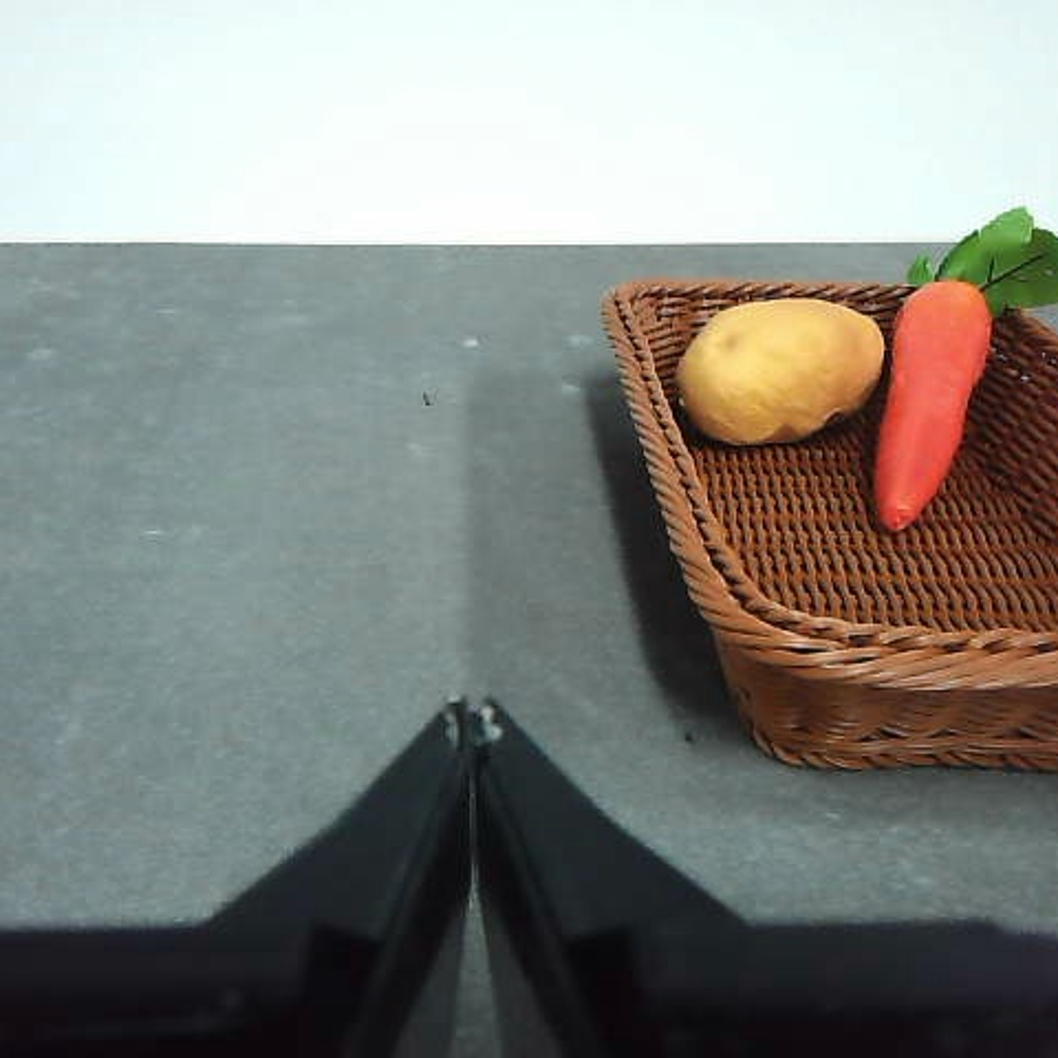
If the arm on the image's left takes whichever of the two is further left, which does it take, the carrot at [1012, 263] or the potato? The potato.
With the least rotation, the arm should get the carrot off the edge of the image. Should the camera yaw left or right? Left.
